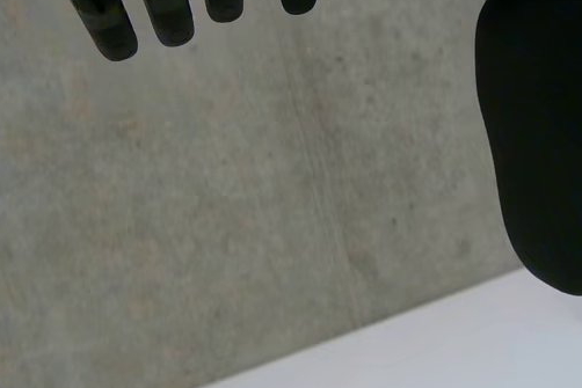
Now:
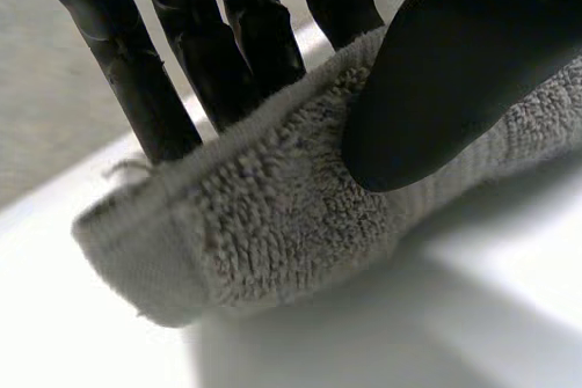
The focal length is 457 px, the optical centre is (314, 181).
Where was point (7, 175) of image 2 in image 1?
[138, 387]
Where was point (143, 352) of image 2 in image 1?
out of view
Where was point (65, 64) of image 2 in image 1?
[212, 307]
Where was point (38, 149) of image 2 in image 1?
[168, 371]
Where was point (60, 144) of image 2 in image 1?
[186, 369]
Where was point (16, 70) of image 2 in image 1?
[176, 305]
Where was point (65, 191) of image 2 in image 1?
out of view
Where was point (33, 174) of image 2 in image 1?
out of view
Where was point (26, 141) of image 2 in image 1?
[161, 362]
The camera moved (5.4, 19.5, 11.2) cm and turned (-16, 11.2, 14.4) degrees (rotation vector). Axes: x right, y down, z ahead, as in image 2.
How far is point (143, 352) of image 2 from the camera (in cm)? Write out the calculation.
In image 1: out of view, so can't triangulate
Estimated depth ≈ 18.7 cm
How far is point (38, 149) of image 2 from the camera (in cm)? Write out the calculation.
In image 1: (168, 371)
Lens distortion: small
Corrected for the turn = (168, 371) rotated by (16, -11.2, -14.4) degrees = (117, 283)
Parallax in y = 283 - 149 = 134 px
Pixels from centre = 283 - 181 = 102 px
Depth = (focal length * move down - pixels from centre * move ahead) / parallax = (457 * 19.5 - 102 * 11.2) / 134 = (8911.5 - 1142.4) / 134 = 7769.1 / 134 = 58.0 cm
